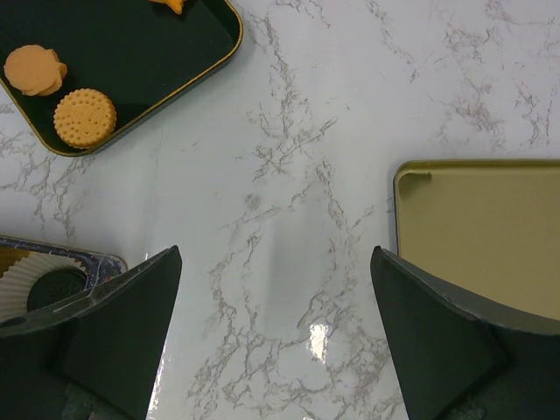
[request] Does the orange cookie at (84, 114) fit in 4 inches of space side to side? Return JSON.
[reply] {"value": true}
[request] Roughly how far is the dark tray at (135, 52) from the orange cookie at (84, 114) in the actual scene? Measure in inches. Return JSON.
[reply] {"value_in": 2.8}
